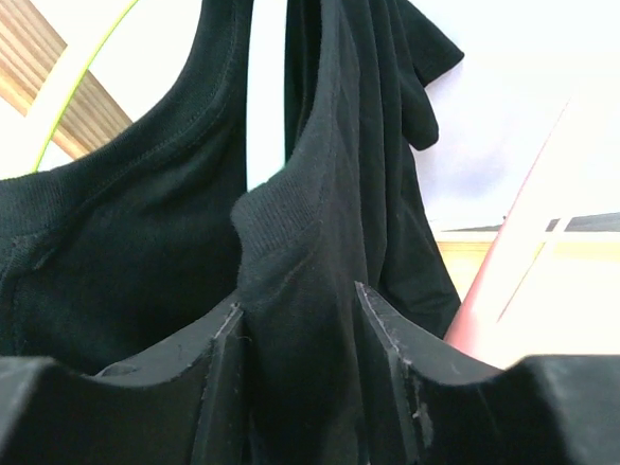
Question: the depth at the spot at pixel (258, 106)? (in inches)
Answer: around 5.9 inches

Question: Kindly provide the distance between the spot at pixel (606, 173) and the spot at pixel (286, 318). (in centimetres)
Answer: around 61.6 centimetres

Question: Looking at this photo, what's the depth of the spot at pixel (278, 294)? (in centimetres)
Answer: around 11.6 centimetres

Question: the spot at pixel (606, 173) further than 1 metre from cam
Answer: nope

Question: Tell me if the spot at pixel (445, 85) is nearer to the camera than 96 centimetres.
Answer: yep

